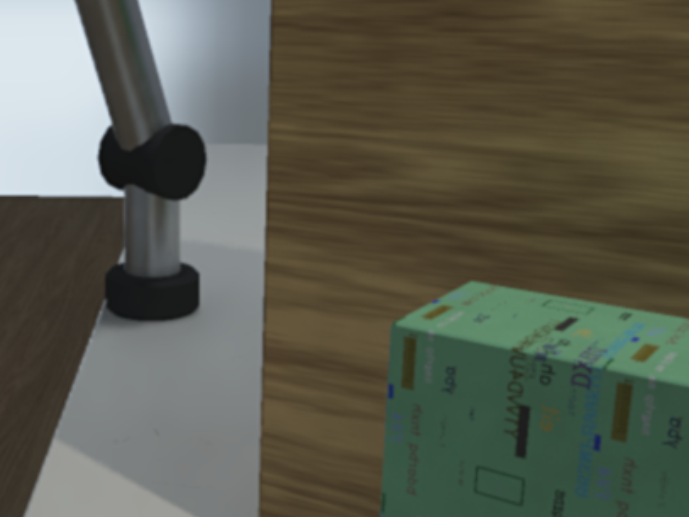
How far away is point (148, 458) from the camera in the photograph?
0.602 metres

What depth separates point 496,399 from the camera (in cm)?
33.3

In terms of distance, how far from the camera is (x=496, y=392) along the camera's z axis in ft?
1.093

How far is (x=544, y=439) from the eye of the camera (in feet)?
1.077

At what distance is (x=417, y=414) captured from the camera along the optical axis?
34.9 centimetres

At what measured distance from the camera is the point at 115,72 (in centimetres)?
79.5

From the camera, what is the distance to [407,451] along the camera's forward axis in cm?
35.3

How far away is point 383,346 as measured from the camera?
45.9cm

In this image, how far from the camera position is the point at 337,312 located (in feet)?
1.521
